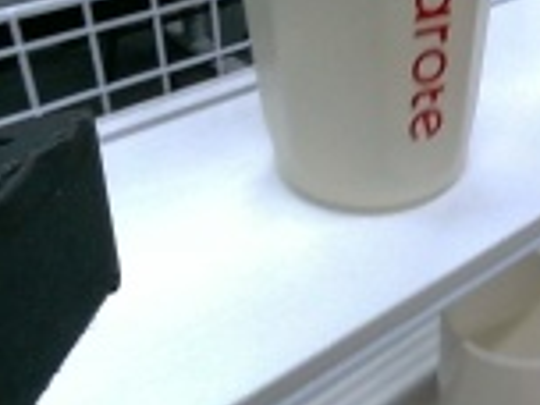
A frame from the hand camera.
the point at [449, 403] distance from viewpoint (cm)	35.0
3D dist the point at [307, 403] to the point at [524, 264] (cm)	14.6
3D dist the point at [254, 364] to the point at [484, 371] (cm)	14.3
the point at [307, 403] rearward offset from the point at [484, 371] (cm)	11.5
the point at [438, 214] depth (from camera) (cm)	24.7
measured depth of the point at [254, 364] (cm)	20.7
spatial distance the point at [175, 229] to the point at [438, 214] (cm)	8.3
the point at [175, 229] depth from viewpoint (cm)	25.6
